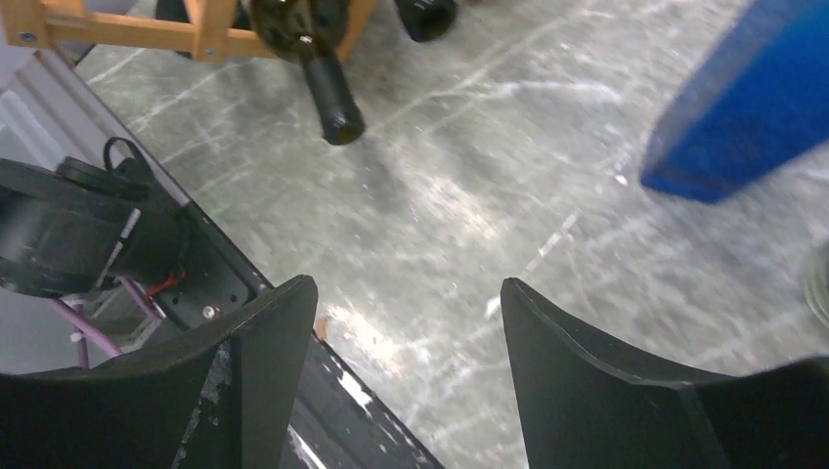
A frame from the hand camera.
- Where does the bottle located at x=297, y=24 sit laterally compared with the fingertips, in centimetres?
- Estimate: 8.5 cm left.
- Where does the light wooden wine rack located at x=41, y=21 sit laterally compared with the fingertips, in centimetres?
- Estimate: 22.6 cm left.
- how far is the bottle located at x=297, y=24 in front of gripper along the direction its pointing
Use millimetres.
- 227 mm from the fingertips.
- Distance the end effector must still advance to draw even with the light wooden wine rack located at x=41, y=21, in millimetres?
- Close to 180 mm.
